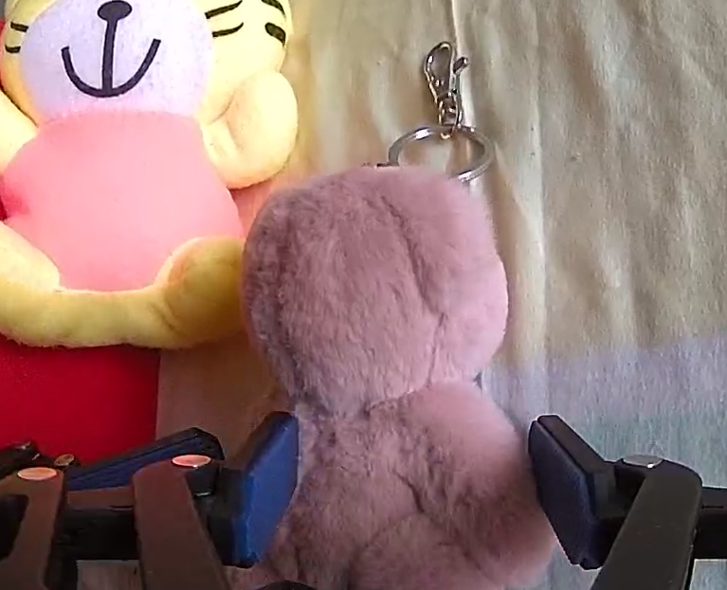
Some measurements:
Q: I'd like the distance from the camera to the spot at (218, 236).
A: 24.4 centimeters
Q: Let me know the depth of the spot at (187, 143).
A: 24.2 centimeters
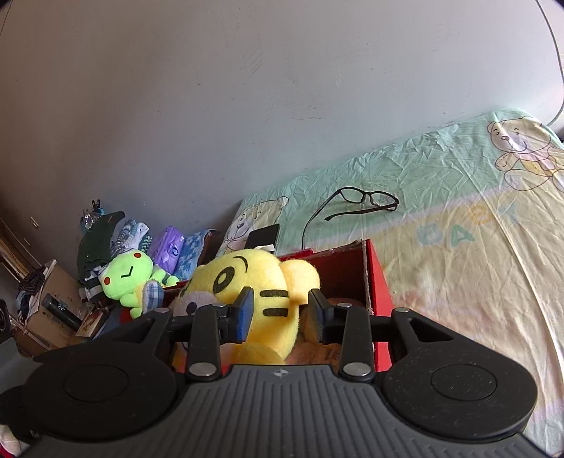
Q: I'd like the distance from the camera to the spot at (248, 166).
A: 64.7 centimeters
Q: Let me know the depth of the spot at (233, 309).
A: 10.1 centimeters
